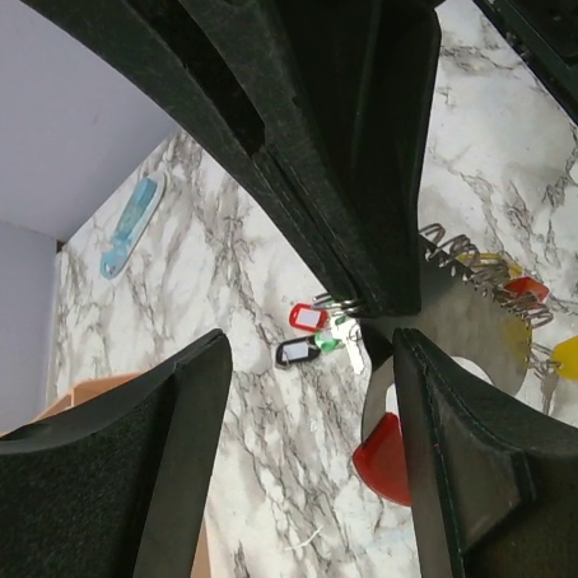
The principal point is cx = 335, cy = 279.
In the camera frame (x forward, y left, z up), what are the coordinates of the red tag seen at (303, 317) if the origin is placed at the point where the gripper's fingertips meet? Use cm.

28.5, 2.1, -1.5

